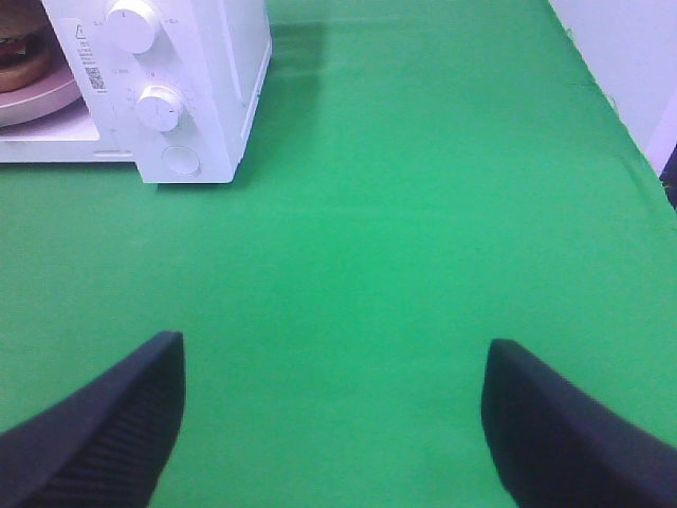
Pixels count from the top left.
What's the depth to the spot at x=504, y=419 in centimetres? The depth of the spot at x=504, y=419 is 11.2 cm.
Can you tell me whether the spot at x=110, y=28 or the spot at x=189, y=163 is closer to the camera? Of the spot at x=110, y=28 and the spot at x=189, y=163, the lower depth value goes to the spot at x=110, y=28.
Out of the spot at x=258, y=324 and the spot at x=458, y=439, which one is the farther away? Of the spot at x=258, y=324 and the spot at x=458, y=439, the more distant from the viewpoint is the spot at x=258, y=324.
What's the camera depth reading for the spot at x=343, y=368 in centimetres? Relative to the camera, the spot at x=343, y=368 sits at a depth of 39.9 cm.
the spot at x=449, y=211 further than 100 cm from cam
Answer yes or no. No
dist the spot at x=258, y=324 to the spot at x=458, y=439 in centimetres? Between the spot at x=258, y=324 and the spot at x=458, y=439, the distance is 17.5 cm.
